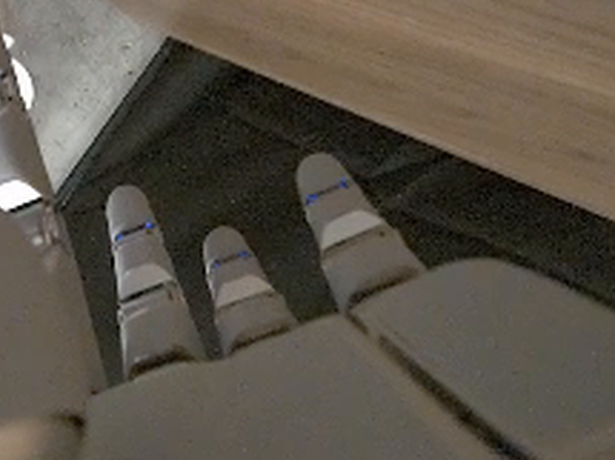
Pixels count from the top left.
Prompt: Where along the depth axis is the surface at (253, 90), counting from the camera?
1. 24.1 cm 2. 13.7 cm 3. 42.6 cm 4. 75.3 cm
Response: 4

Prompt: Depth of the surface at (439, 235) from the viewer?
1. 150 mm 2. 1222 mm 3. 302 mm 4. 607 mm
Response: 4

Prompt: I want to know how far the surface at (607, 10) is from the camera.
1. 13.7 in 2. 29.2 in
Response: 1

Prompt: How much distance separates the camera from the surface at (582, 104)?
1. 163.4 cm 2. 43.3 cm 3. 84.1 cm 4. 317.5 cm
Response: 2

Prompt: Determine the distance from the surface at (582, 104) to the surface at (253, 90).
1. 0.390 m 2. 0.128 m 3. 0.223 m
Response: 1

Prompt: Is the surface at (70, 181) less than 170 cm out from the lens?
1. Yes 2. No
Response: 1

